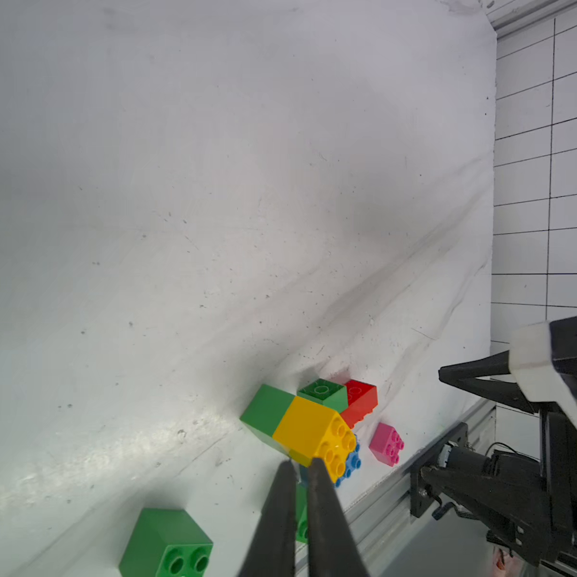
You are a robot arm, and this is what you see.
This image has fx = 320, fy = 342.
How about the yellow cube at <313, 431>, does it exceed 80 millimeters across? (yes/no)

no

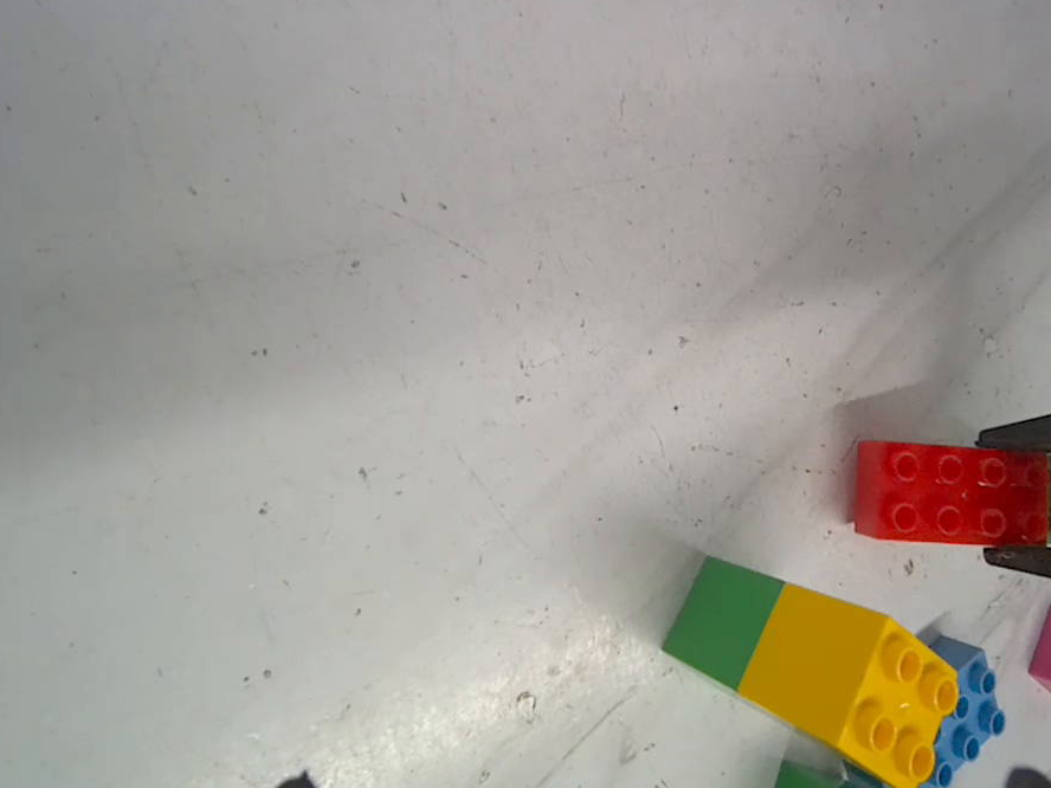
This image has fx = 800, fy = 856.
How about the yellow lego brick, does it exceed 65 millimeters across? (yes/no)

no

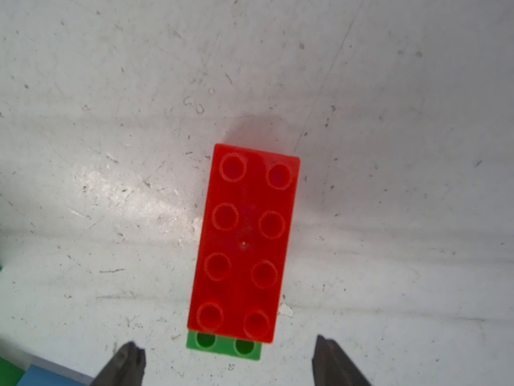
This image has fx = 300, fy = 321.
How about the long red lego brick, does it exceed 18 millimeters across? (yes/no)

yes

